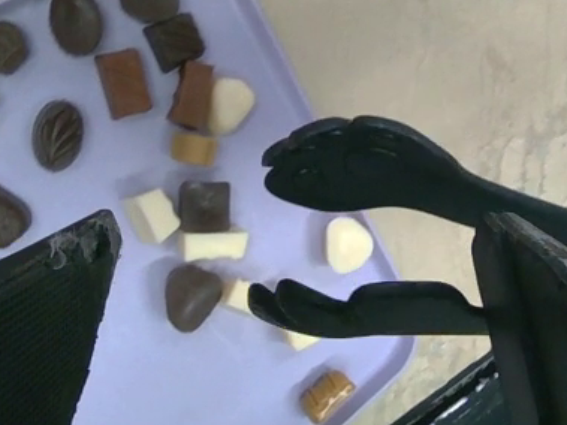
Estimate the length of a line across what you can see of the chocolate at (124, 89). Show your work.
True size ≈ 3.2 cm
Edge pixels: (116, 53), (131, 114)
Size in pixels = √((131 − 116)² + (114 − 53)²) = 63 px
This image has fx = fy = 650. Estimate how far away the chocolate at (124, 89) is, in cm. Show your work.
Distance from the camera = focal length × true size ÷ size in pixels = 650 × 3.2 ÷ 63 = 33.0 cm
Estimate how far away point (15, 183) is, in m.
0.318
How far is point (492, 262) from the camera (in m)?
0.146
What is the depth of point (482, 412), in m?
0.457
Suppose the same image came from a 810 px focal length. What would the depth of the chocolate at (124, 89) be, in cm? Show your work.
Distance from the camera = focal length × true size ÷ size in pixels = 810 × 3.2 ÷ 63 = 41.1 cm
